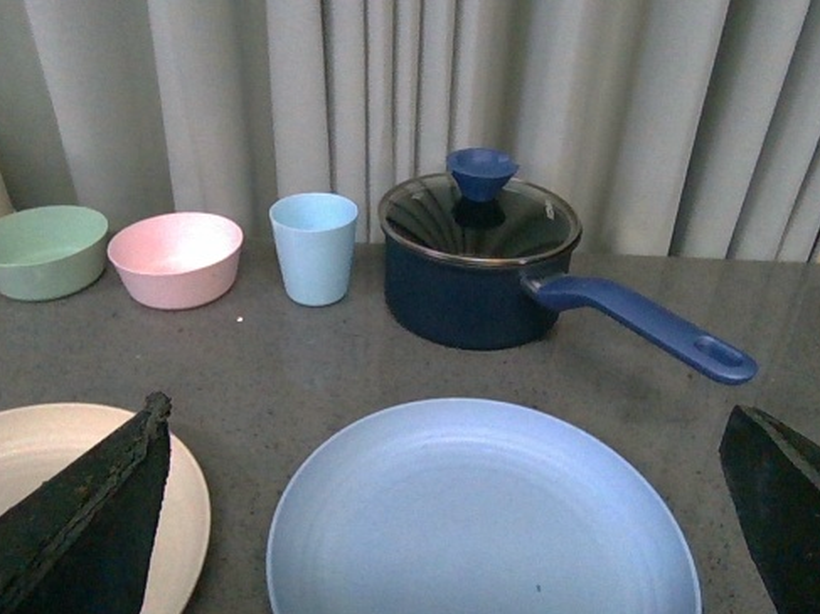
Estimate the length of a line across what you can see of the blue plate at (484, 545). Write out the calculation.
Real size ≈ 22.3 cm
Opposite edges: (270, 534), (682, 534)
Apparent size = 682 − 270 = 412 px
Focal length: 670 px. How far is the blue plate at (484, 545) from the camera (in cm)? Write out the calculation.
Distance from the camera = focal length × real size ÷ apparent size = 670 × 22.3 ÷ 412 = 36.3 cm
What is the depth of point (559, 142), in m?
0.641
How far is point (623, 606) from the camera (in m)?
0.348
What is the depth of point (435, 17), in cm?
57.6
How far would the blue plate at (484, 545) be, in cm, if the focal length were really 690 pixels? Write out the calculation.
Distance from the camera = focal length × real size ÷ apparent size = 690 × 22.3 ÷ 412 = 37.3 cm
